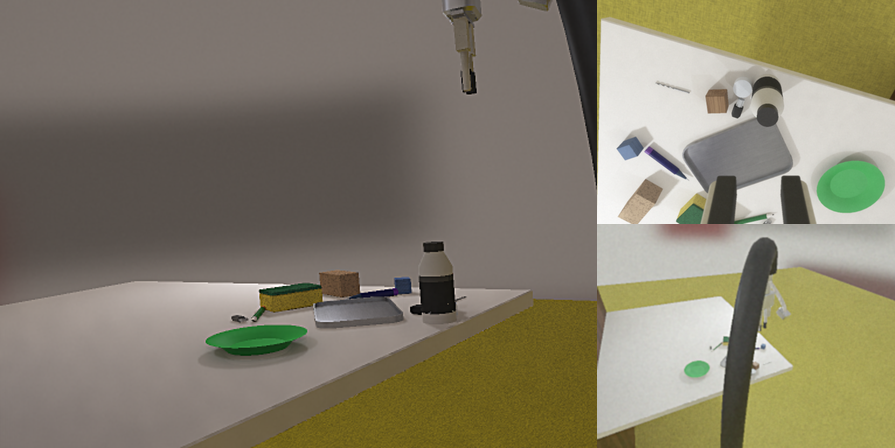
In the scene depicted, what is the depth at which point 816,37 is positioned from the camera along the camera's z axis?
118.7 cm

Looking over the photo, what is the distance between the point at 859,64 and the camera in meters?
1.23

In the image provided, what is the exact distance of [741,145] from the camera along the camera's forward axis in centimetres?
51.2

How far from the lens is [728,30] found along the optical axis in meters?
1.20

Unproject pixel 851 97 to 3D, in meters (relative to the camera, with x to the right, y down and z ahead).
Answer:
(0.192, -0.026, 0.456)

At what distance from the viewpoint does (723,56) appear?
440mm

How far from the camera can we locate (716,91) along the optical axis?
0.46m

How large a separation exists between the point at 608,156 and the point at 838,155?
18.49 inches

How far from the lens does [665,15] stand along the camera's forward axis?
119.6cm

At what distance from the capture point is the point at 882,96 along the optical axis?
50.66 inches

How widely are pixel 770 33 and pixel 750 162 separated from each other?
82.1cm

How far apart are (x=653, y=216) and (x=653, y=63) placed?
369mm

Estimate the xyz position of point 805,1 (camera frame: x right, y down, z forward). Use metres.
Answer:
(0.261, -0.485, 1.125)

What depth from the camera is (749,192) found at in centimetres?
56.7

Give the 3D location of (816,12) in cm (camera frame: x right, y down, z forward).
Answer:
(31.5, -44.6, 114.0)

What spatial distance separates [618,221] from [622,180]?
0.13m
